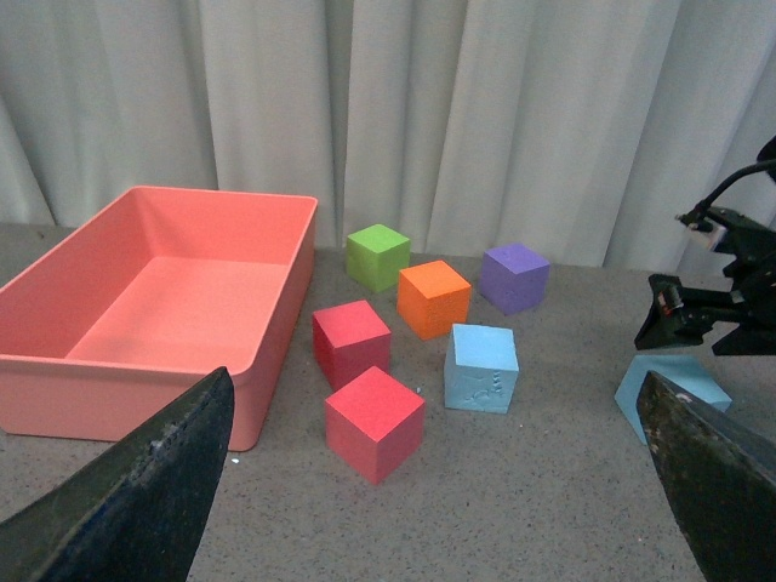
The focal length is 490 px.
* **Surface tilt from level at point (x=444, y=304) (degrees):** 89 degrees
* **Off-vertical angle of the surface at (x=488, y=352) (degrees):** 89 degrees
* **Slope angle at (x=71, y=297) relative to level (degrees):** 88 degrees
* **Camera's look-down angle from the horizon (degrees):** 33 degrees
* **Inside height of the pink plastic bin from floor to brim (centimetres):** 10 cm
